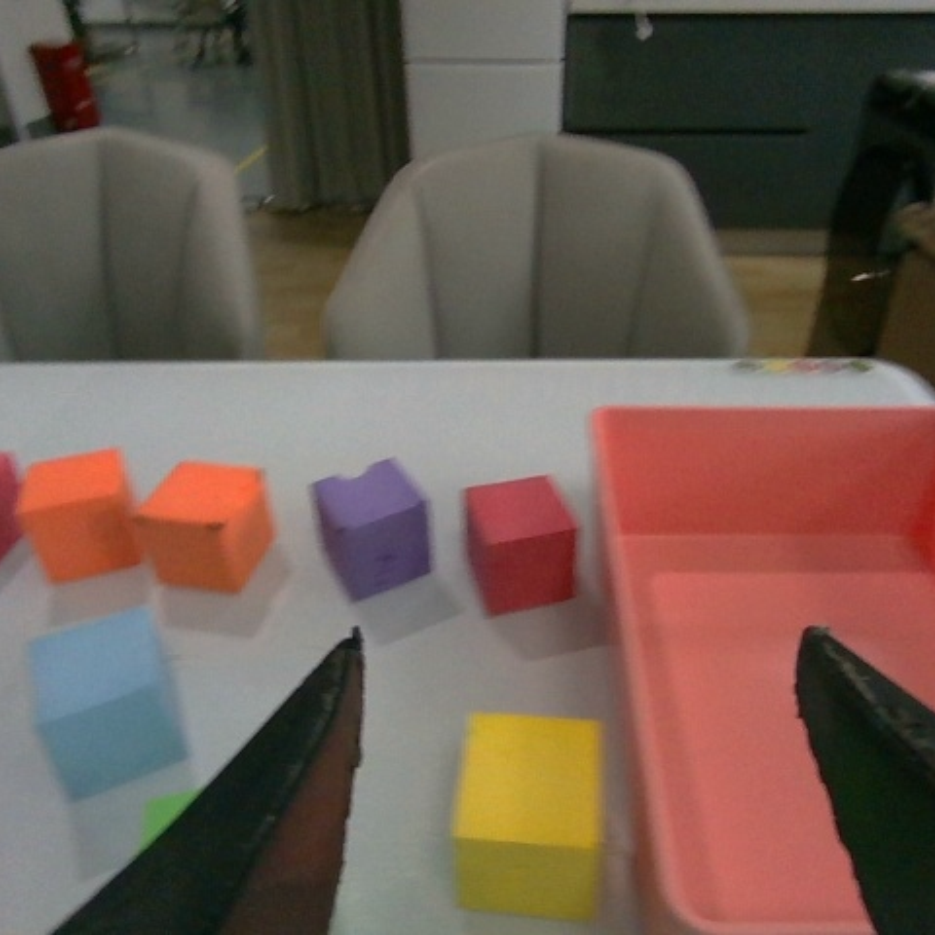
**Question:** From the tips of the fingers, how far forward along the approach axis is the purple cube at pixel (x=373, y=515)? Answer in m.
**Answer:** Approximately 0.328 meters.

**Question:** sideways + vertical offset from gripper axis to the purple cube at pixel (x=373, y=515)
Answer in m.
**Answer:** 0.078 meters left, then 0.192 meters down.

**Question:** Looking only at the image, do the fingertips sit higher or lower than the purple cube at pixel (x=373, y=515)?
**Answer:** Lower.

